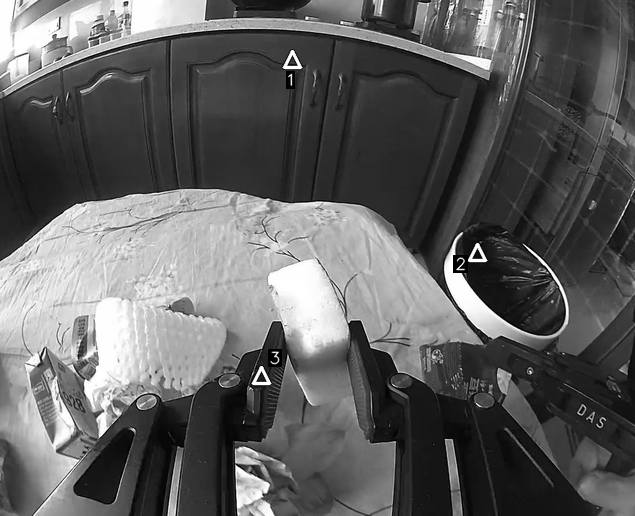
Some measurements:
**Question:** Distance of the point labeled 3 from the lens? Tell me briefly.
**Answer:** 8 centimetres, roughly.

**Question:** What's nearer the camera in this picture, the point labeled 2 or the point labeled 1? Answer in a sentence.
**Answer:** The point labeled 2 is the nearer one.

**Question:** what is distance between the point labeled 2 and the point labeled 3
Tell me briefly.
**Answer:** Looks like 40 centimetres.

